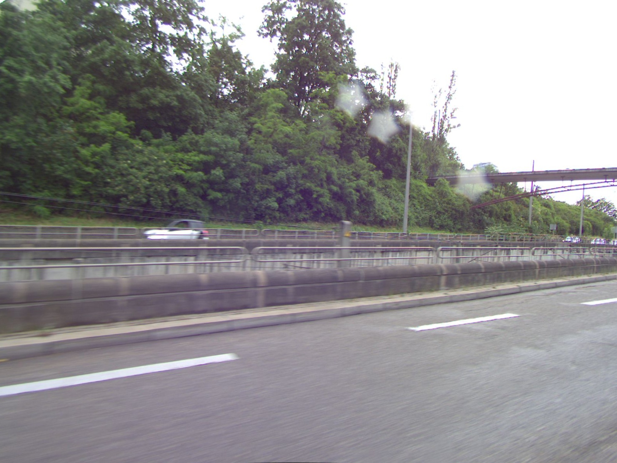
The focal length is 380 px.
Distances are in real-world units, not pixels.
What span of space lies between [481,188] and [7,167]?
51472mm

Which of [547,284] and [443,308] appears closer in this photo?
[443,308]

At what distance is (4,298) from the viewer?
4531 mm

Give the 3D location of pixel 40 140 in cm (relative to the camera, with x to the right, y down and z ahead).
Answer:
(-1422, -465, 1968)

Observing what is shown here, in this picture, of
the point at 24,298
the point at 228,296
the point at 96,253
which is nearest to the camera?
the point at 24,298

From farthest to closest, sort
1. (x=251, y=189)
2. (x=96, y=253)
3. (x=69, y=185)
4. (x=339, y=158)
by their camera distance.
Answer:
(x=339, y=158) → (x=251, y=189) → (x=69, y=185) → (x=96, y=253)

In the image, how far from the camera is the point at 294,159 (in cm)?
3222

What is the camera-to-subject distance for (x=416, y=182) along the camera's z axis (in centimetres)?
4380

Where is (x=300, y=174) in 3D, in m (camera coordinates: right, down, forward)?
(-0.69, -4.52, 31.59)

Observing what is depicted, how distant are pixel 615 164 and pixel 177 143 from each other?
37558mm

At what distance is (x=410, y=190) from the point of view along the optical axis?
43.0 m

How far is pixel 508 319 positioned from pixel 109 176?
21801 mm

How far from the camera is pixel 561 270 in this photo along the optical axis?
14350 millimetres

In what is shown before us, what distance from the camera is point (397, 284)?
8.74 meters

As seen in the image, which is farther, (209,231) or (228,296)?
(209,231)

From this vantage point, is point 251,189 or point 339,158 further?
point 339,158

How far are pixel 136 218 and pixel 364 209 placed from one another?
20.4m

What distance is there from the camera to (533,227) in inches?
2231

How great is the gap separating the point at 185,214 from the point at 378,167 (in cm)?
2717

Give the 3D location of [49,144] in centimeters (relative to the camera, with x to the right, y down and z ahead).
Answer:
(-1397, -452, 2008)

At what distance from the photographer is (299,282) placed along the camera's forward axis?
711 centimetres

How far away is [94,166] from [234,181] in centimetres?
842

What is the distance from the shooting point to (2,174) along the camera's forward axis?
19.0 m
